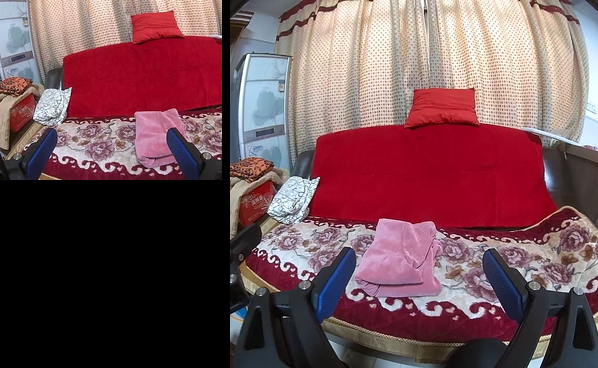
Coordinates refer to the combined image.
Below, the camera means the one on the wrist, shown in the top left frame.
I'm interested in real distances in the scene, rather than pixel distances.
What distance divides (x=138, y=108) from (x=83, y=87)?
1.484 feet

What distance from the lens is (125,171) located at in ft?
1.321

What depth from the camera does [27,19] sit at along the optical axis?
109.4cm

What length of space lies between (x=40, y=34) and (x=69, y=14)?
1.399ft

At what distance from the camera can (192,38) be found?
768 mm

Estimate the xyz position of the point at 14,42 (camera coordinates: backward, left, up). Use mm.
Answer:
(-991, 998, 503)

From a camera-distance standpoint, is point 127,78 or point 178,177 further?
point 127,78

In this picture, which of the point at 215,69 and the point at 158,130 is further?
the point at 215,69

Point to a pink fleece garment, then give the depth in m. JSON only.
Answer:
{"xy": [155, 135], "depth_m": 0.434}

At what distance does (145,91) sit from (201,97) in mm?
385

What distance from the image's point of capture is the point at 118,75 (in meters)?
0.912

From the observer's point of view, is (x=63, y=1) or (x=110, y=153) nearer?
(x=110, y=153)

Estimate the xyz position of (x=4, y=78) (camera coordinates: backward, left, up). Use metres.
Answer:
(-0.925, 1.029, 0.119)

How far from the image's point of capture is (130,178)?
0.373 metres

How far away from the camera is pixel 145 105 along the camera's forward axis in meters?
0.801

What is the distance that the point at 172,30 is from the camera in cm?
82.1

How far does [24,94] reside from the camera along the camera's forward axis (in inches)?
28.79

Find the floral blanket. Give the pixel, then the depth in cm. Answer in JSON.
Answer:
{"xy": [95, 142], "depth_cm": 58.9}

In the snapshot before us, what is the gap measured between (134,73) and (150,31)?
1.171ft
